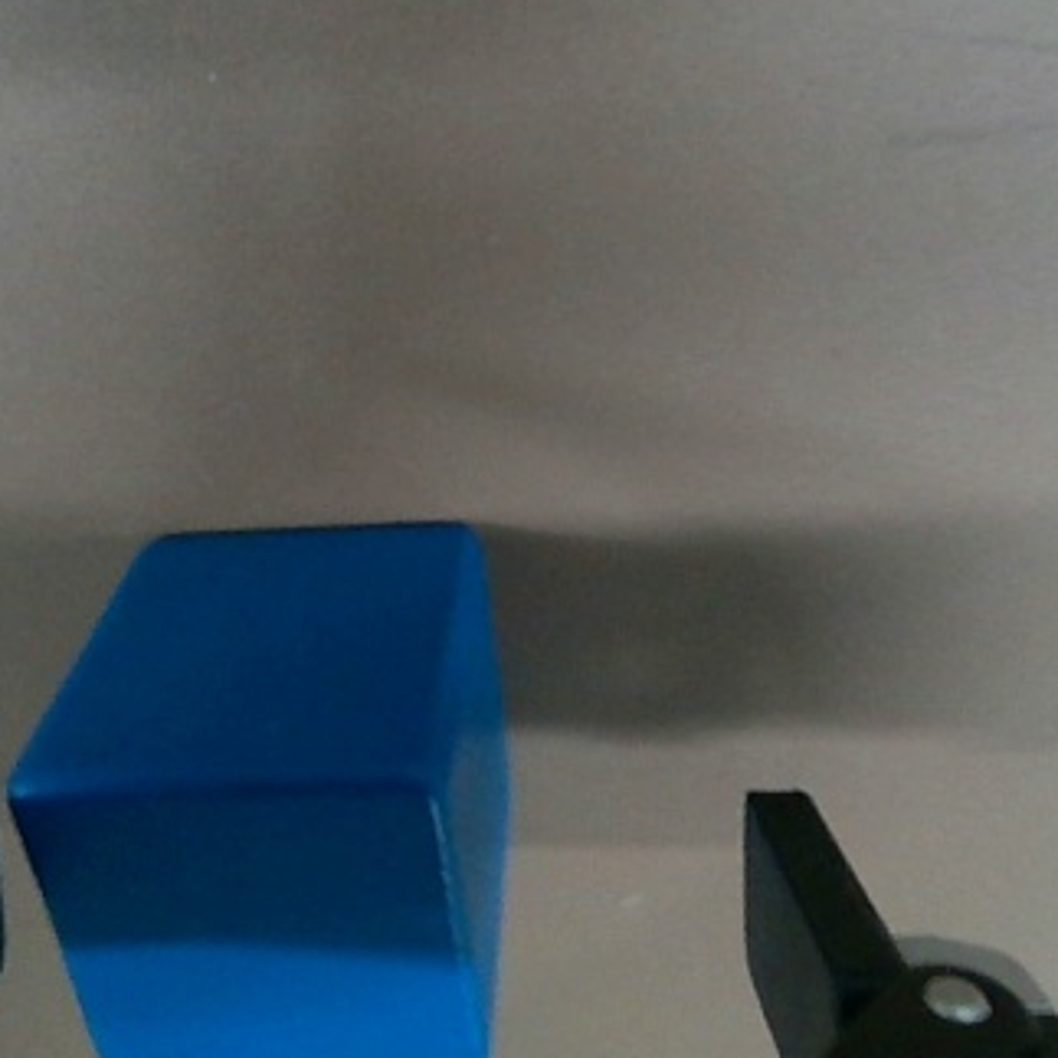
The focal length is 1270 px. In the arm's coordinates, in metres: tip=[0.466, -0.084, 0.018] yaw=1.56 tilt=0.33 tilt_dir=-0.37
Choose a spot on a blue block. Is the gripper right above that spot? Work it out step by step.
Blue block: at (263, 771)
Where the gripper would land: (373, 813)
Offset right in the picture: about -0.007 m
Offset up in the picture: about 0.026 m
Picture right, in the arm's axes = (cos(yaw), sin(yaw)) = (cos(1.56), sin(1.56)) = (0.011, 1.000)
Picture up, in the arm's axes = (-sin(yaw), cos(yaw)) = (-1.000, 0.011)
Move = offset right * picture right + offset up * picture up = -0.007 * (0.011, 1.000) + 0.026 * (-1.000, 0.011) = (-0.026, -0.007) m
Target = tip + move = (0.466, -0.084) + (-0.026, -0.007) = (0.440, -0.091) m
Distance to move = sqrt((-0.026)^2 + (-0.007)^2) = 0.027 m
Lined up (within 0.02 m)? 0.027 >= 0.02, so no
